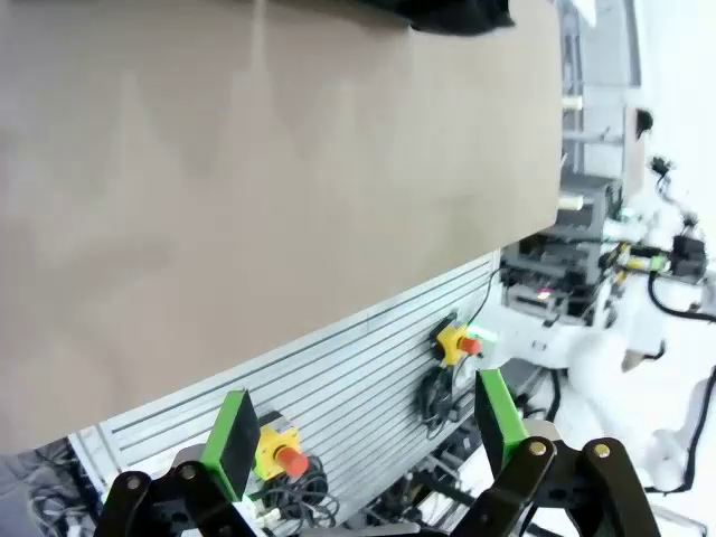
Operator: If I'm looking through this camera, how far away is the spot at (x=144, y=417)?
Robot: Close to 18.2 inches.
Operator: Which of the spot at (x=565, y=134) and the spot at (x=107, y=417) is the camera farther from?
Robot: The spot at (x=565, y=134), it's more distant.
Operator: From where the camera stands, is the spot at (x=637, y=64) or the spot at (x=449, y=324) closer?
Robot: It's the spot at (x=449, y=324).
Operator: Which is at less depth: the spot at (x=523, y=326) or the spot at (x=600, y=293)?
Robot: The spot at (x=523, y=326) is the nearer one.
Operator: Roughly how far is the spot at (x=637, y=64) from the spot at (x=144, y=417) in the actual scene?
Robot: Looks like 186.6 inches.
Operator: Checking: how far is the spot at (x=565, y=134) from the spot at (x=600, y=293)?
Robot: Around 41.9 inches.
